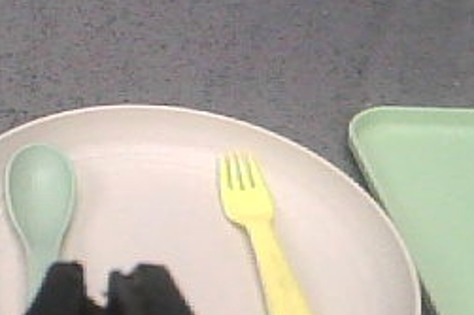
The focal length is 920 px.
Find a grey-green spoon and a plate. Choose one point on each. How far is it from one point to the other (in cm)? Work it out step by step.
Grey-green spoon: at (40, 183), depth ≈ 46.6 cm
Plate: at (142, 159), depth ≈ 50.7 cm
Difference across the image ≈ 5.3 cm
Depth difference = 50.7 - 46.6 = 4.1 cm
Distance = √(difference across the image² + depth difference²) = √(5.3² + 4.1²) = 6.7 cm
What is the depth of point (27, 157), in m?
0.476
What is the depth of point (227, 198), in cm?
48.5
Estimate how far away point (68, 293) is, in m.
0.110
